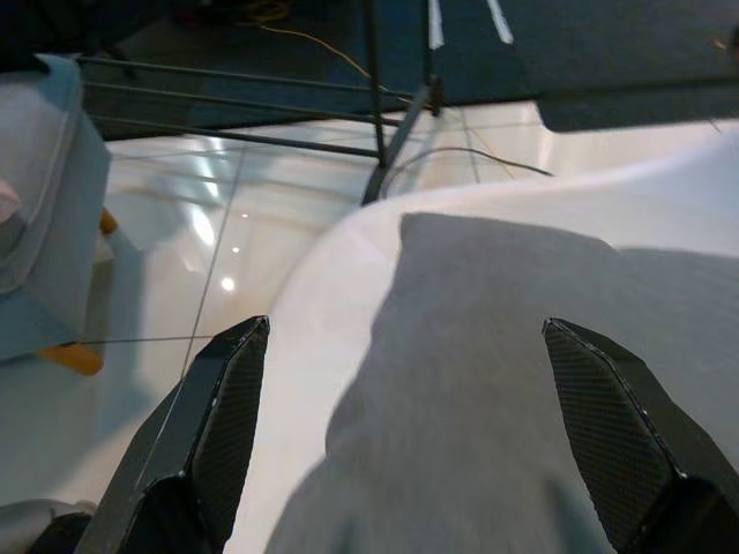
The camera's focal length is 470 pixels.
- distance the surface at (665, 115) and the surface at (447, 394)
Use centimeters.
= 107.9
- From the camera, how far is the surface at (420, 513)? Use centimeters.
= 18.8
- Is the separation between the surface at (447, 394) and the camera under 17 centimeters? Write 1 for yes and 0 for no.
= 0
